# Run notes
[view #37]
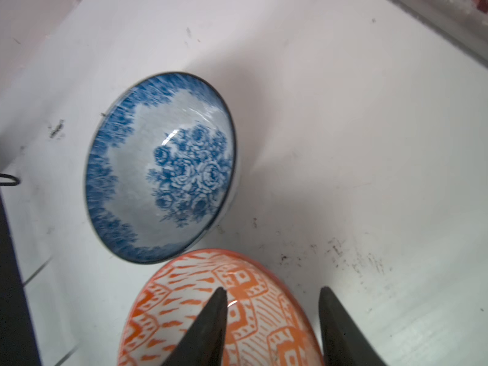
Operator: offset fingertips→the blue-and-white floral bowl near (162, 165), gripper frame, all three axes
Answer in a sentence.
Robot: Your fingertips get to the blue-and-white floral bowl near (162, 165) if you move the hand 0.096 meters to the left, 0.017 meters up and 0.106 meters forward.
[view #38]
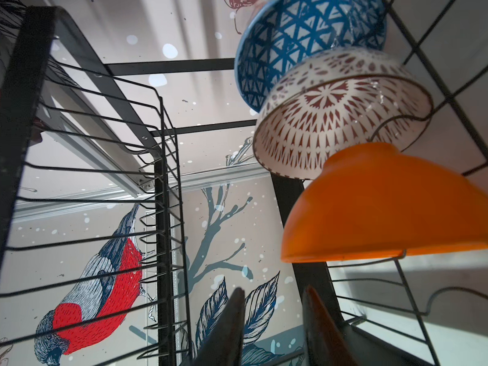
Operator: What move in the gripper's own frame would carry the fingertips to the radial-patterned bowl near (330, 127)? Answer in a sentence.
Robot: The fingertips will meet the radial-patterned bowl near (330, 127) after a gripper-frame move of 0.053 meters to the right, 0.045 meters up and 0.121 meters forward.
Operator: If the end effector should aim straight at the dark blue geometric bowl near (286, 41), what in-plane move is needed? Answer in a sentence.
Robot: Relative to where the gripper currently aims, the dark blue geometric bowl near (286, 41) lies 0.011 meters to the right and 0.104 meters up.
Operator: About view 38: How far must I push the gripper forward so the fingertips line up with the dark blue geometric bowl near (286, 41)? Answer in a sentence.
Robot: Along the gripper's pointing direction, the dark blue geometric bowl near (286, 41) lies ahead of the fingertips by 0.105 meters.
